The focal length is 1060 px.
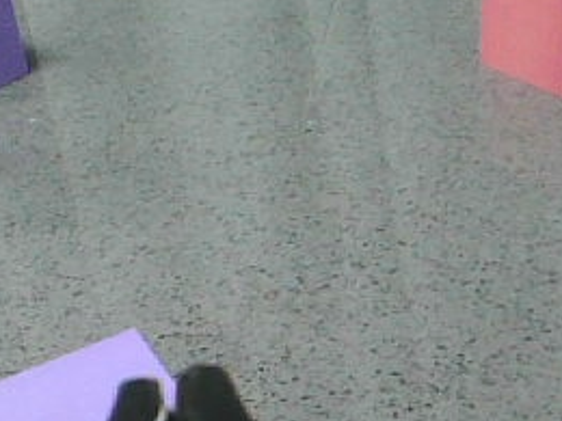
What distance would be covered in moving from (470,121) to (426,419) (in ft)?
0.71

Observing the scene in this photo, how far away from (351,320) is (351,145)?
14.1 cm

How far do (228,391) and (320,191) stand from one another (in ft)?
1.32

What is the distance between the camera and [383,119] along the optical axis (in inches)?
22.28

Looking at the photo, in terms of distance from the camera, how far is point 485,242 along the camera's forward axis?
1.529 ft

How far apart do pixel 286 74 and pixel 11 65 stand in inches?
6.68

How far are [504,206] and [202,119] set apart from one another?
17.6 cm

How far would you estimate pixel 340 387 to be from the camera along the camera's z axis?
1.301 feet

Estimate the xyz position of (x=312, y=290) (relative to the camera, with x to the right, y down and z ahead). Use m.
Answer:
(0.013, 0.033, 0.446)

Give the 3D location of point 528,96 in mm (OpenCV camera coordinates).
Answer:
(129, -61, 576)

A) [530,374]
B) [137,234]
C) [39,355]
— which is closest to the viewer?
[530,374]

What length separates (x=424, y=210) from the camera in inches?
19.29

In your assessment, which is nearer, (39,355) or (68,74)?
(39,355)

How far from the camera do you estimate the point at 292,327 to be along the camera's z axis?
0.43 m

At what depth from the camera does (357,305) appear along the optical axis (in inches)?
17.16

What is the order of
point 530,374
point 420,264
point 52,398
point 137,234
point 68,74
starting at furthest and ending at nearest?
1. point 68,74
2. point 137,234
3. point 420,264
4. point 530,374
5. point 52,398

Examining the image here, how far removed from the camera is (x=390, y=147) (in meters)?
0.54

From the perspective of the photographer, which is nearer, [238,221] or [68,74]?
[238,221]

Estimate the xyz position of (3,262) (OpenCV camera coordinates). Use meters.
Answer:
(-0.127, 0.024, 0.478)

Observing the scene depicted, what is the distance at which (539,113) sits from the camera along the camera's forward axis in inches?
22.04

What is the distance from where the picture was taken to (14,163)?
21.94 inches

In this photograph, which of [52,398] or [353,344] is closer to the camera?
[52,398]

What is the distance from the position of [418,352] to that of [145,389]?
309mm
